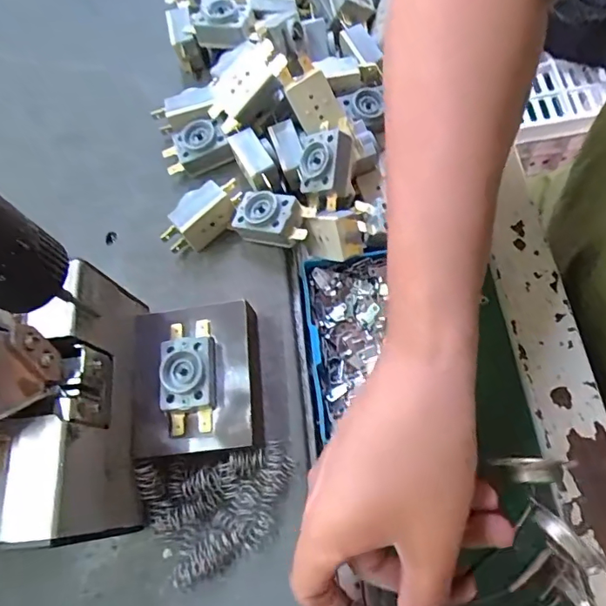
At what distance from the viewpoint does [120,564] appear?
0.26m

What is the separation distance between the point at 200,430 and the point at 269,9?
29.6cm

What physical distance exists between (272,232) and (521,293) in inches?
6.36

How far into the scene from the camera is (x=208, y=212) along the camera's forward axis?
0.30m

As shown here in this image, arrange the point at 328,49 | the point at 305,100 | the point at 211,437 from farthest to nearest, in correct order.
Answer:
the point at 328,49, the point at 305,100, the point at 211,437

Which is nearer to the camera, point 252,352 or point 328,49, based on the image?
point 252,352

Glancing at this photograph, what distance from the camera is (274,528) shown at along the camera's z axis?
254 millimetres

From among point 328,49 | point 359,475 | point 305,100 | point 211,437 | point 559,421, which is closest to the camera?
point 359,475

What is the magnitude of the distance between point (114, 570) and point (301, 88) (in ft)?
0.98

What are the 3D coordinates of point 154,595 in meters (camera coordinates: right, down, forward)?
(-0.077, 0.152, 0.254)

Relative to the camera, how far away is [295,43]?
337 millimetres

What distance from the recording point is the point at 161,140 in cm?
35.5

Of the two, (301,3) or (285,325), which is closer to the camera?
(285,325)

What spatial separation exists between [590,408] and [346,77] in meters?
0.26

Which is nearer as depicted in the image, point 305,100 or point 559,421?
point 559,421

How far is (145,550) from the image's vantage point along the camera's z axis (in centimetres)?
26.5

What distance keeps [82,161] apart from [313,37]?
0.19 m

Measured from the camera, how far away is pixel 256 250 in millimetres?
313

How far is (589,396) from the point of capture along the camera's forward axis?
0.28 m

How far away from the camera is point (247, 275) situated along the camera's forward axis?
310mm

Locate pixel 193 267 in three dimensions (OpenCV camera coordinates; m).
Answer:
(-0.071, -0.023, 0.317)

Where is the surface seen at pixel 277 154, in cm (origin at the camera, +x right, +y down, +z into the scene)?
(-1.6, -9.5, 31.2)

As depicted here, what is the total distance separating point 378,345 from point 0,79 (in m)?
0.38
